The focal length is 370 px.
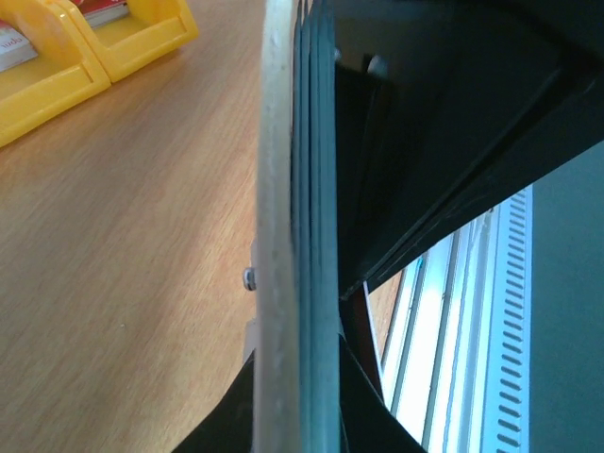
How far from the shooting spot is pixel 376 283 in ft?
0.364

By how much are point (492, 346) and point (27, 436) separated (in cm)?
36.4

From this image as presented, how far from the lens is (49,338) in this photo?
26.7 cm

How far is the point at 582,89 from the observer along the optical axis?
0.214 ft

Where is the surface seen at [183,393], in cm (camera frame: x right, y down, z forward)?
(-8.4, 12.3, 26.7)

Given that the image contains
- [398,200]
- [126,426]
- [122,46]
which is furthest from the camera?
[122,46]

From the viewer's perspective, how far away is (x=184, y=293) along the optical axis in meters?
0.302

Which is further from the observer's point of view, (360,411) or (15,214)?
(15,214)

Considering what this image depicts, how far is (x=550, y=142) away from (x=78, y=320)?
0.310 meters

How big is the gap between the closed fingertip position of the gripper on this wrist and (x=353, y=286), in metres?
0.023

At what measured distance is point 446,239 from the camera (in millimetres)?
382

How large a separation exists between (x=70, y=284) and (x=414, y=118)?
0.999 feet

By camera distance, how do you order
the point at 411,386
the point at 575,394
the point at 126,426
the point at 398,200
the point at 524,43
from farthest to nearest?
the point at 575,394, the point at 411,386, the point at 126,426, the point at 398,200, the point at 524,43

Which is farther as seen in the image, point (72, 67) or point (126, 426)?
point (72, 67)

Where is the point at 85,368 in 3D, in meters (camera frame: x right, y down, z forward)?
(-0.153, 0.104, 0.262)

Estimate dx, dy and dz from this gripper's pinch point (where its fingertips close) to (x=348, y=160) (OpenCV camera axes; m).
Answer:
(0.013, -0.051, 0.005)

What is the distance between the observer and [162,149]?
0.364 metres

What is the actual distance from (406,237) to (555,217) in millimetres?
430

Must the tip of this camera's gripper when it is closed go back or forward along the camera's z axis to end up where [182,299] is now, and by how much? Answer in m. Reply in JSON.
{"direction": "forward", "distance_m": 0.204}

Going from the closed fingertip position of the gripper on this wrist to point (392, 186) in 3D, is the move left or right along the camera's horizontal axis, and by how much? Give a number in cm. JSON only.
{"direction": "right", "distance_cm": 1.9}

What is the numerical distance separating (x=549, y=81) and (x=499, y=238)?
37.4 centimetres

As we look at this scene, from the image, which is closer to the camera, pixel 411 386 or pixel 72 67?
pixel 411 386

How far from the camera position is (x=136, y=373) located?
0.267 metres

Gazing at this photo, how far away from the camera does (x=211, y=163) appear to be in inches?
14.49

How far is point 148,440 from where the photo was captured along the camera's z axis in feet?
0.819

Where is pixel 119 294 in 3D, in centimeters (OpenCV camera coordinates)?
(-14.2, 5.6, 29.1)

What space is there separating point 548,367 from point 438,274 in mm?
125
